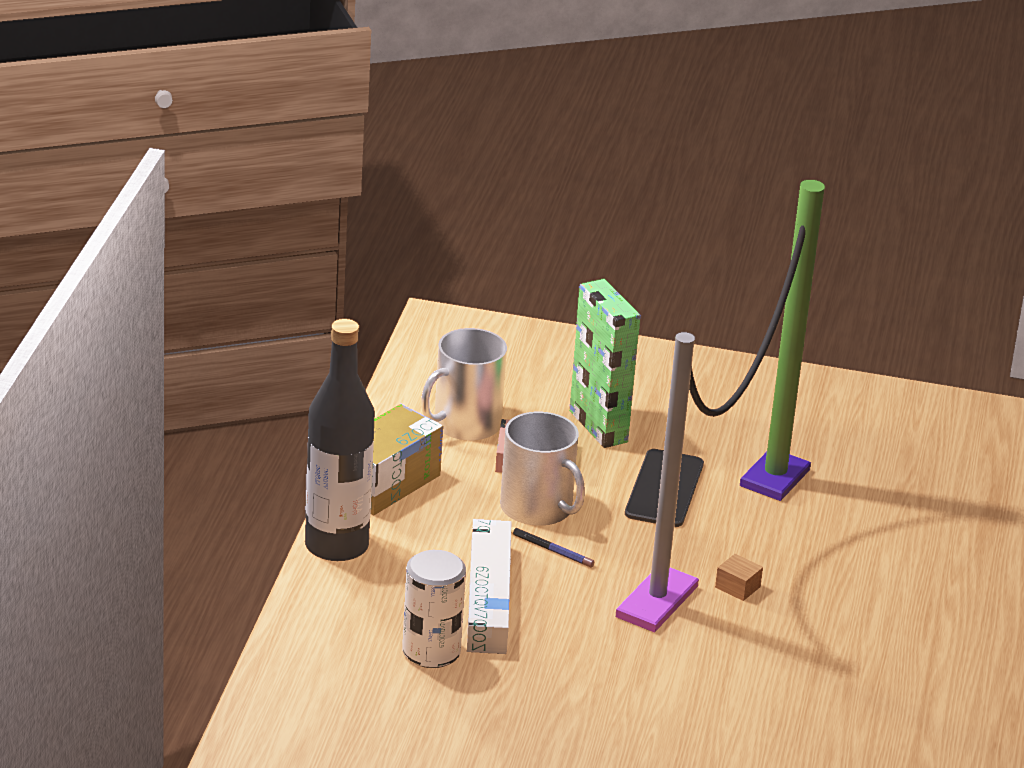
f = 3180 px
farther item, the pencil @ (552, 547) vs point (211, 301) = Point (211, 301).
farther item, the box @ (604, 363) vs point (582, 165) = Point (582, 165).
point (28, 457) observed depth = 382 centimetres.
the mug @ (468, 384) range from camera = 391 centimetres.
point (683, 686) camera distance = 356 centimetres.
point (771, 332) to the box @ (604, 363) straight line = 26 centimetres.
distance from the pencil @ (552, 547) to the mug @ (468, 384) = 26 centimetres.
